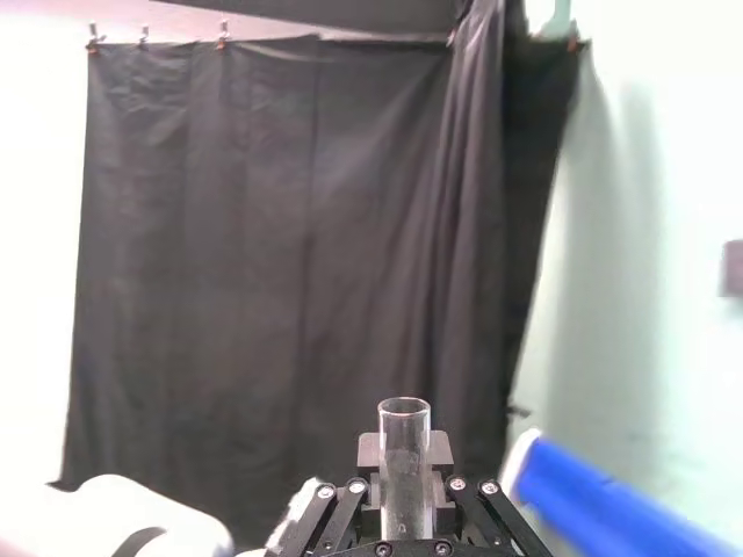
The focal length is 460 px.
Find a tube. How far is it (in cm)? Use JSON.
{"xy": [406, 490], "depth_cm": 14.6}
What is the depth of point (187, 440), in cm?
125.4
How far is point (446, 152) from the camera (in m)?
1.139
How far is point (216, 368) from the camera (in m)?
1.261
